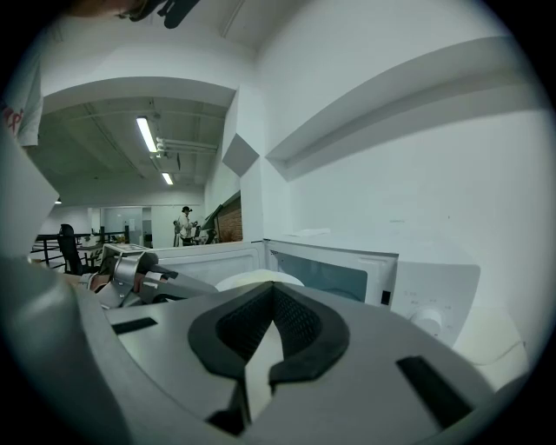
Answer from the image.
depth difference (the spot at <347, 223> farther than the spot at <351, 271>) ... 98 mm
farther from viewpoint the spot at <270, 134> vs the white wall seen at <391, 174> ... the spot at <270, 134>
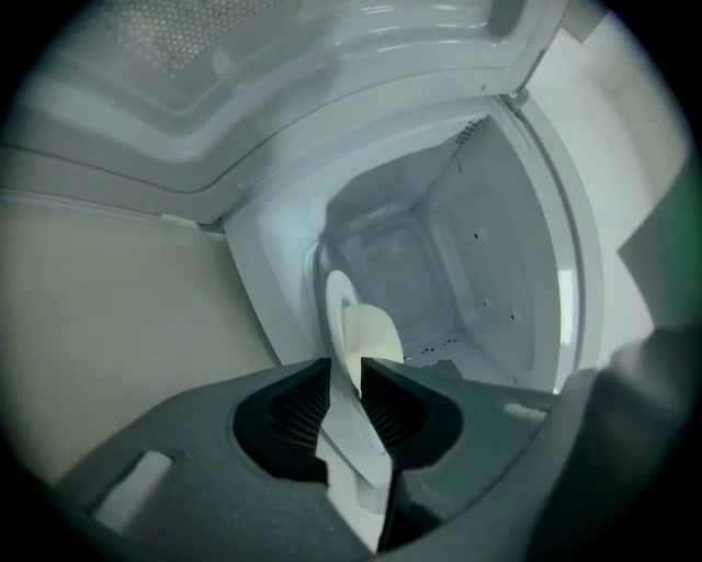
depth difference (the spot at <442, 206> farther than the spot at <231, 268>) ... 110 mm
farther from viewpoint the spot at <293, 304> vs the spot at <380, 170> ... the spot at <380, 170>
